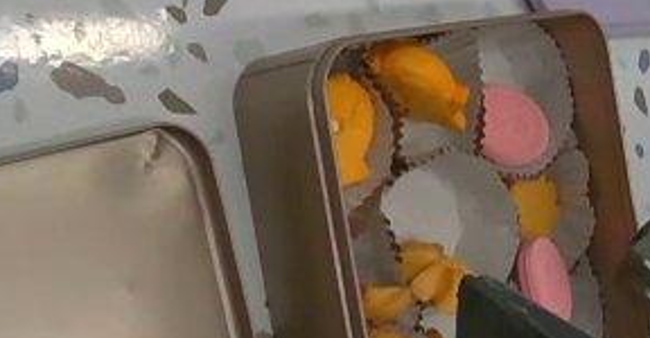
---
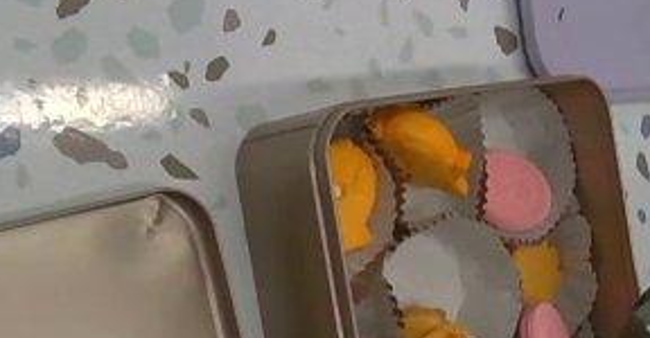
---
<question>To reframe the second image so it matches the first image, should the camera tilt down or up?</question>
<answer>Down.</answer>
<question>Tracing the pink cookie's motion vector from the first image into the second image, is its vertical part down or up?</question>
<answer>Down.</answer>
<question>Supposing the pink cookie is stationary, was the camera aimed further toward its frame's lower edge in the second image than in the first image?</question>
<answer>No.</answer>
